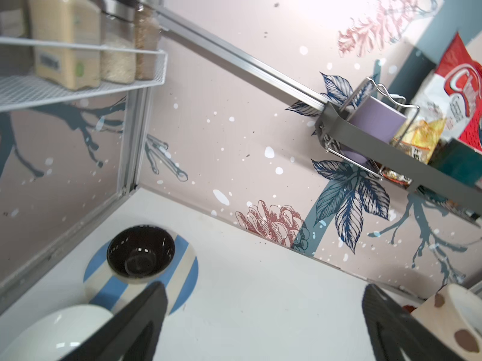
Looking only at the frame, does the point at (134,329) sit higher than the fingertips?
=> no
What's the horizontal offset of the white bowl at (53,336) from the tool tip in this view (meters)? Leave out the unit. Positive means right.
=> -0.284
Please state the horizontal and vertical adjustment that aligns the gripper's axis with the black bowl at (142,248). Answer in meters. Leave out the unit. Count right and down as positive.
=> [-0.257, 0.228]
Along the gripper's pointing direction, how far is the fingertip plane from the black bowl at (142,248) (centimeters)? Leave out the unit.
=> 25.0
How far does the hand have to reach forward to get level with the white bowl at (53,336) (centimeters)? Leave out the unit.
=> 8.9
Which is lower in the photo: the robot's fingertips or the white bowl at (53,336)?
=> the white bowl at (53,336)
